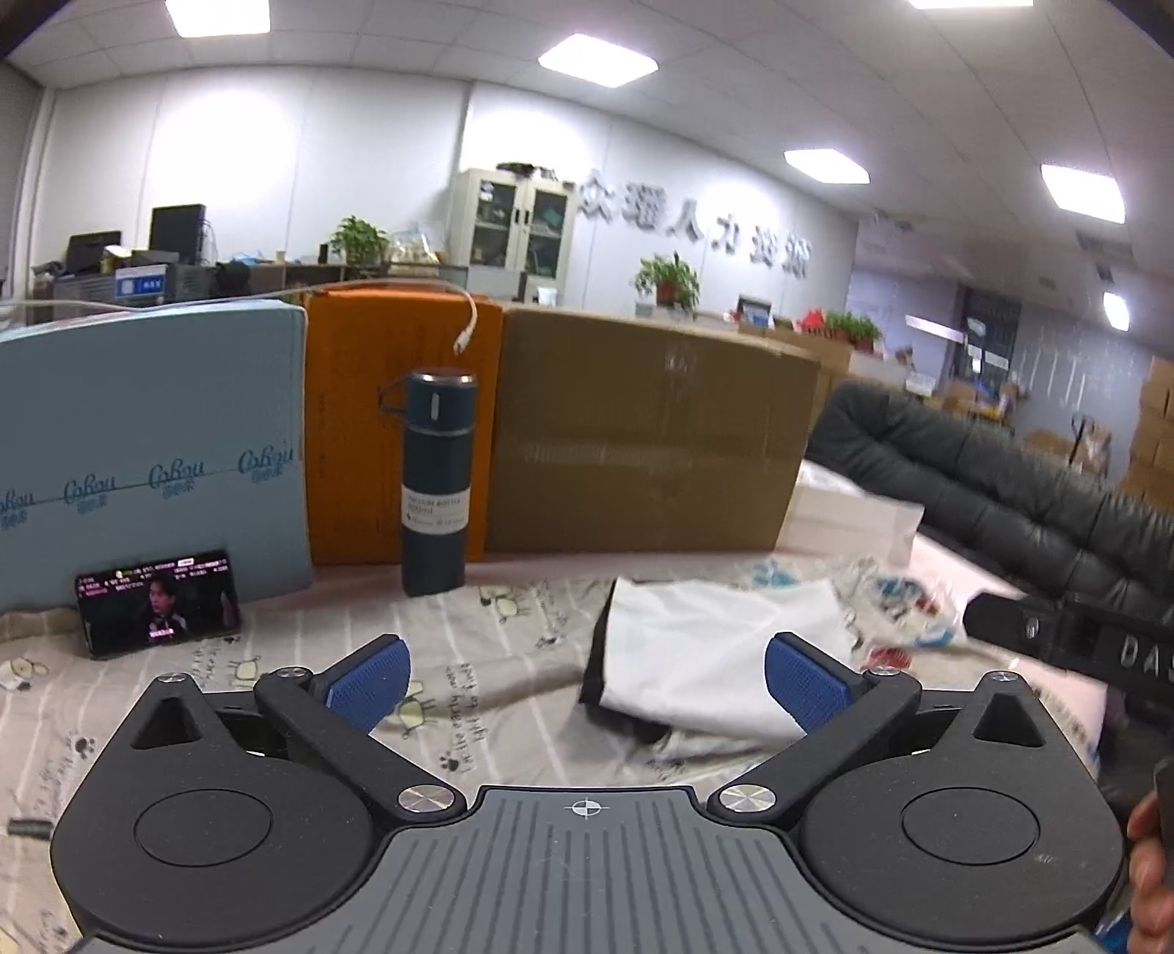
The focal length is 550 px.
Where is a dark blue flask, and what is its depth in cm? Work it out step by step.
Location: (436, 481)
Edges: (401, 482), (470, 485)
Size in pixels = √((470 - 401)² + (485 - 482)²) = 69 px
Actual size ≈ 6.3 cm
Distance = focal length × actual size / size in pixels = 550 × 6.3 / 69 = 50.2 cm
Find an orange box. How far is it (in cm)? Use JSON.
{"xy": [366, 434], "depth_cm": 51.0}
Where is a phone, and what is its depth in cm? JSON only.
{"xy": [158, 613], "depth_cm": 36.1}
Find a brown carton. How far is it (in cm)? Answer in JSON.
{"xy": [646, 439], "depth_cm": 62.5}
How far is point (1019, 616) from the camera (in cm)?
13.4
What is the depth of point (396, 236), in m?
3.243
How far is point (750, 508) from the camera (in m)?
0.702
